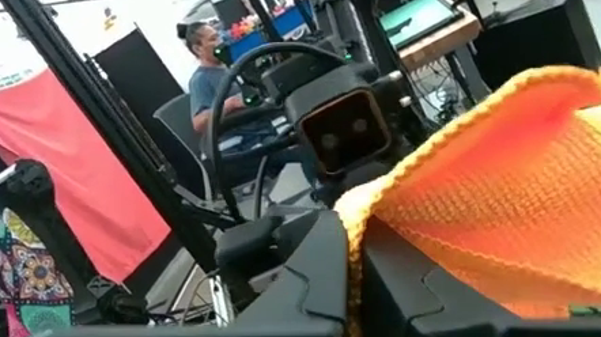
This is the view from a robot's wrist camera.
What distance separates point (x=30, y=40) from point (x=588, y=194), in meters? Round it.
0.64 meters
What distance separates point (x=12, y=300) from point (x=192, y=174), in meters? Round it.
1.22 meters
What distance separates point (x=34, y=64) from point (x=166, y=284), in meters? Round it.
1.93 meters
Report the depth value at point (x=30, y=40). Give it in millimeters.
560 millimeters
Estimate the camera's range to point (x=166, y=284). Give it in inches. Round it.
129 inches
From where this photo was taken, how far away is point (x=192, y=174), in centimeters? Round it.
299 centimeters
